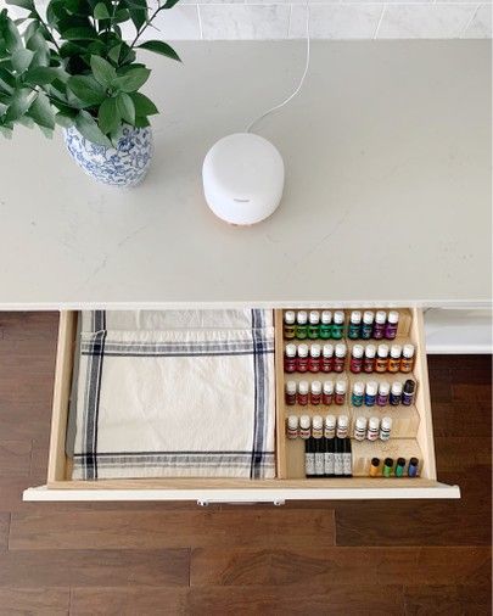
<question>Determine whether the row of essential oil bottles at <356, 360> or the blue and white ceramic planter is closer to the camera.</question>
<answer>The blue and white ceramic planter.</answer>
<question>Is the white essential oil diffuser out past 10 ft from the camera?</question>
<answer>No.</answer>
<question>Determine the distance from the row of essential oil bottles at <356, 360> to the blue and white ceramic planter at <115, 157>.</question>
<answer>2.1 ft.</answer>
